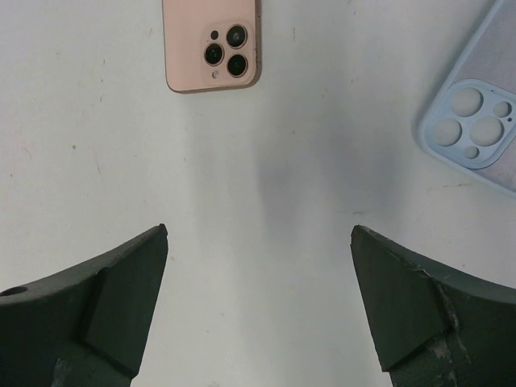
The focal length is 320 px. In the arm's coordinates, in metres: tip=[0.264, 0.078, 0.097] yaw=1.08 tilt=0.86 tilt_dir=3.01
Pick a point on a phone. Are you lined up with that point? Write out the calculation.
Phone: at (212, 35)
Where the gripper would land, going straight down: (302, 209)
Gap right in the image ≈ -0.061 m
Gap up in the image ≈ 0.121 m
Image right, in the arm's axes = (cos(yaw), sin(yaw)) = (cos(1.08), sin(1.08)) = (0.471, 0.882)
Image up, in the arm's axes = (-sin(yaw), cos(yaw)) = (-0.882, 0.471)
Move = gap right × image right + gap up × image up = -0.061 × (0.471, 0.882) + 0.121 × (-0.882, 0.471) = (-0.135, 0.003) m
New position = tip + move = (0.264, 0.078) + (-0.135, 0.003) = (0.129, 0.081) m
Length of the move = √((-0.135)² + 0.003²) = 0.135 m
Lined up (within 0.02 m)? 0.135 ≥ 0.02, so no
